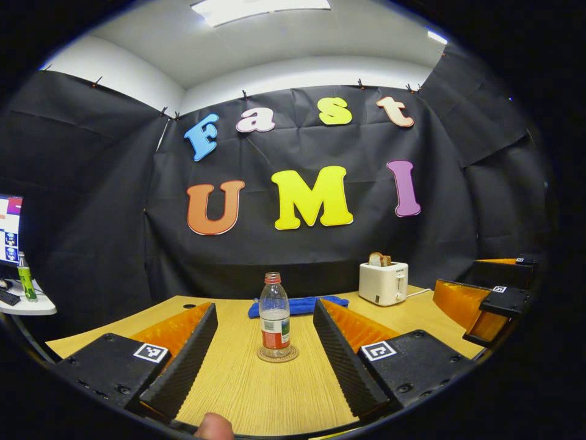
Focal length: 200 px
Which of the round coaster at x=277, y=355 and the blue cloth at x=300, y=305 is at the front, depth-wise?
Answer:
the round coaster
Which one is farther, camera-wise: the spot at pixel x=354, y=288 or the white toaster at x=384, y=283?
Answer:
the spot at pixel x=354, y=288
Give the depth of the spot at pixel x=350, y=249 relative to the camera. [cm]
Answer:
74.8 centimetres
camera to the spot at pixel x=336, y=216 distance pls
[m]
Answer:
0.780 metres
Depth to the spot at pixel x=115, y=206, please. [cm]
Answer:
58.6 centimetres
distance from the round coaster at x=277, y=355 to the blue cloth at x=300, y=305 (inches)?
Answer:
12.5 inches
